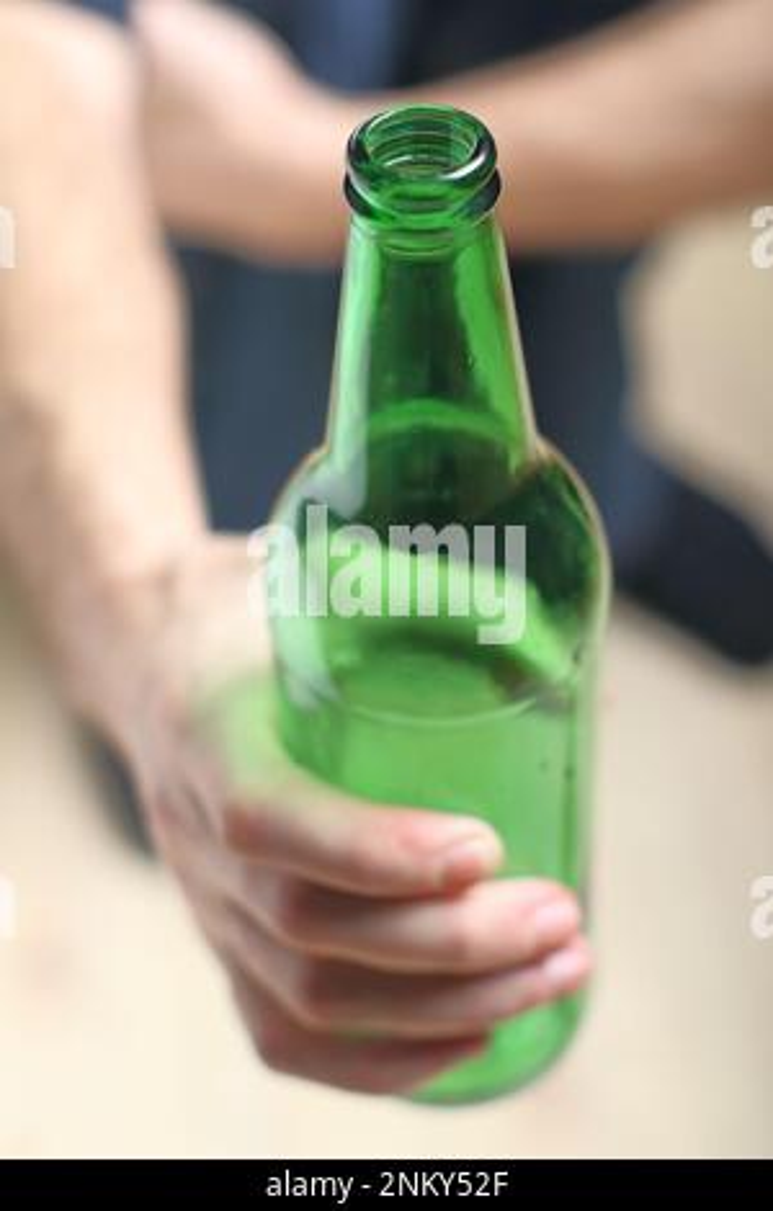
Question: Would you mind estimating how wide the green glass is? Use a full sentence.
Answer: The width of the green glass is 0.06m.

